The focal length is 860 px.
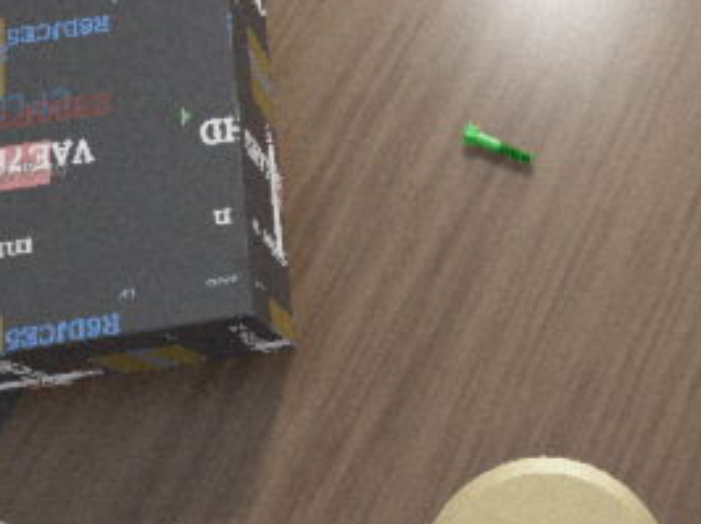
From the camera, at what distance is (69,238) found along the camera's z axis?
332mm

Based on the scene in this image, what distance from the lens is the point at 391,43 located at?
1.307 feet

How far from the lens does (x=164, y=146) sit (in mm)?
336

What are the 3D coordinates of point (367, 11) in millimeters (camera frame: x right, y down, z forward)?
(10, -115, 406)

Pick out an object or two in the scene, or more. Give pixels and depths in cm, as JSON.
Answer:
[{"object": "bolt", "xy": [496, 146], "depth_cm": 36.7}, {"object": "box", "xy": [25, 169], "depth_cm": 34.4}]

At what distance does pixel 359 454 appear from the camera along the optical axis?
0.34 meters

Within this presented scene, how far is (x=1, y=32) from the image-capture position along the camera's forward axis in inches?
14.32

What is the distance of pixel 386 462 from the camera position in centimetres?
34.2

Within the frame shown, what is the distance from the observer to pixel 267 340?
347 mm

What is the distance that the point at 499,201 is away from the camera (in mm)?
366
